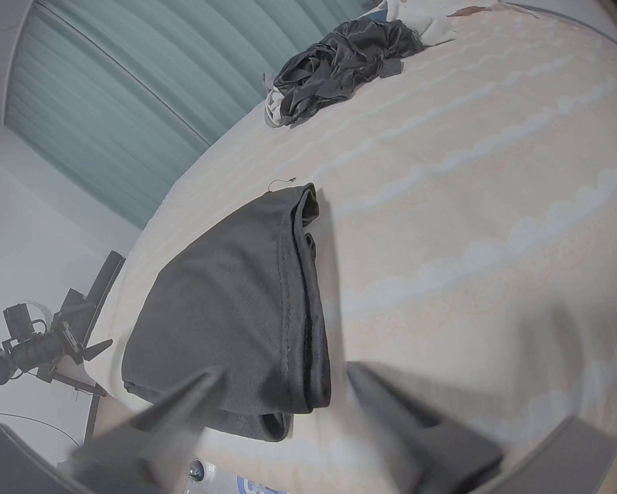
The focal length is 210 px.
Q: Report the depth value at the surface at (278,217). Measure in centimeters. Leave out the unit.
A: 19.5
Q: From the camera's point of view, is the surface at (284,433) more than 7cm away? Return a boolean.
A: true
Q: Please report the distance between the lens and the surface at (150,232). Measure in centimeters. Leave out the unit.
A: 80.0
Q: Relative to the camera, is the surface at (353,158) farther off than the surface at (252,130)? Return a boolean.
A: false
